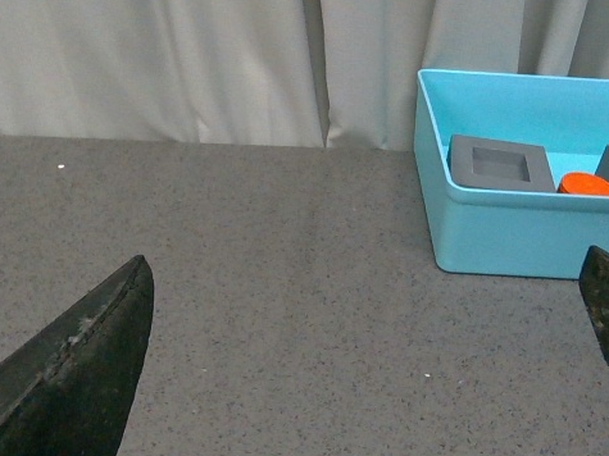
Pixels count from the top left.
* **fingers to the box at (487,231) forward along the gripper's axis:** 269 mm.
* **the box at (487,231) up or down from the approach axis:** Down.
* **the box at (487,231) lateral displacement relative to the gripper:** Right 138 mm.
